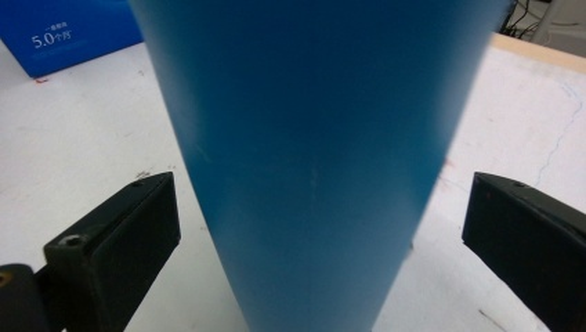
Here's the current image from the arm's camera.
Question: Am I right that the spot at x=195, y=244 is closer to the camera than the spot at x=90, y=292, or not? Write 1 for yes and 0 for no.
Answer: 0

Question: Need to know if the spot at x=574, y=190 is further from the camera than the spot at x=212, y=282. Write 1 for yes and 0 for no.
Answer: 1

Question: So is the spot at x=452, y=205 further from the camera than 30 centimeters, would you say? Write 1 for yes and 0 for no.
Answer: 0

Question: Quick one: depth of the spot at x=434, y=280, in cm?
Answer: approximately 14.8 centimeters

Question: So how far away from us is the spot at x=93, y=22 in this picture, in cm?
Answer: approximately 29.7 centimeters

